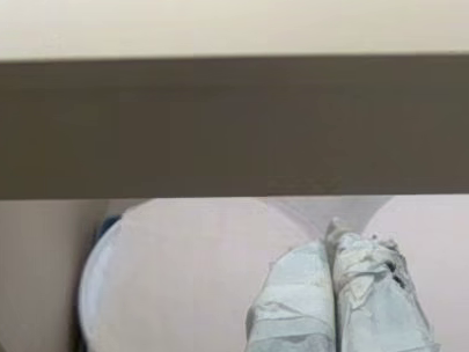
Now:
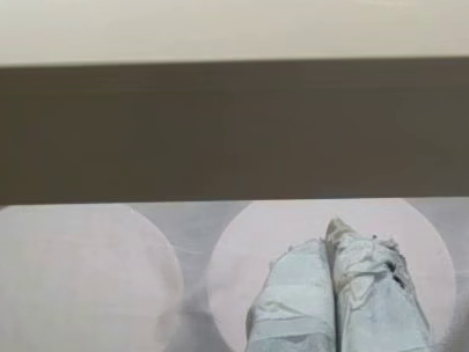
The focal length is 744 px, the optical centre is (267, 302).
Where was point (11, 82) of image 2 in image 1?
[356, 70]
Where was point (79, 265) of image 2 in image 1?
[221, 261]
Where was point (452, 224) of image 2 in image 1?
out of view
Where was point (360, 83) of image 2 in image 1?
out of view
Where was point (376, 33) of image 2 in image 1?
out of view
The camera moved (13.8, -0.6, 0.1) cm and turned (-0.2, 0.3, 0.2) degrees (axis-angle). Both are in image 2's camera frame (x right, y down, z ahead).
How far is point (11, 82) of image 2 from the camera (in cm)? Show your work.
In image 1: (356, 70)
Lens distortion: small
Without the rotation = (356, 70) rotated by (0.2, -0.3, -0.2) degrees = (351, 67)
Disparity in x = 351 - 11 = 340 px
Pixels from centre = 351 - 267 = 84 px
Depth = (focal length * move right - pixels from centre * move ahead) / disparity = (744 * 13.8 - 84 * 0.1) / 340 = (10267.2 - 8.4) / 340 = 10258.8 / 340 = 30.2 cm
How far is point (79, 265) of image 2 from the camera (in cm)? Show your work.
In image 1: (221, 261)
Lens distortion: small
Without the rotation = (221, 261) rotated by (0.2, -0.3, -0.2) degrees = (217, 259)
Disparity in x = 217 - 79 = 138 px
Pixels from centre = 217 - 267 = -50 px
Depth = (focal length * move right - pixels from centre * move ahead) / disparity = (744 * 13.8 - (-50) * 0.1) / 138 = (10267.2 - (-5)) / 138 = 10272.2 / 138 = 74.4 cm
